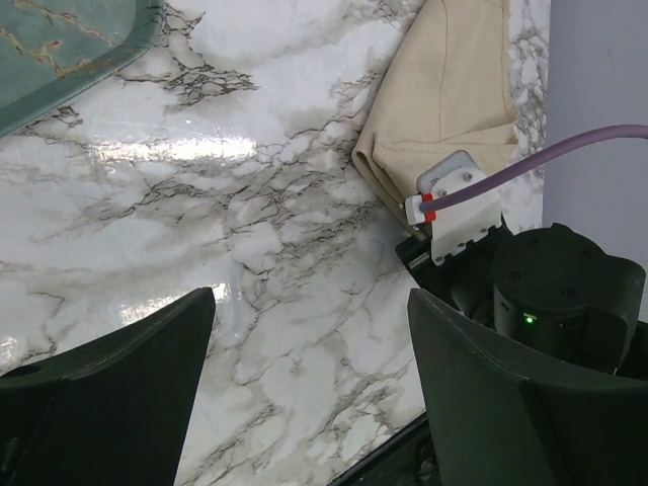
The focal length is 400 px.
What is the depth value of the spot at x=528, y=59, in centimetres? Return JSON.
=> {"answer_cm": 58.2}
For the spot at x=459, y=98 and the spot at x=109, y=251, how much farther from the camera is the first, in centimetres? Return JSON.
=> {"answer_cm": 22.4}
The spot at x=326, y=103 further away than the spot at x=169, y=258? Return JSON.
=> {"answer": true}
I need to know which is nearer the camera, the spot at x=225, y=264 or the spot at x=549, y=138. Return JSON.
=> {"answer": "spot at x=225, y=264"}
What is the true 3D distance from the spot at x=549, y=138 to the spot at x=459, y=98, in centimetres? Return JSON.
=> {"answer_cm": 30.5}
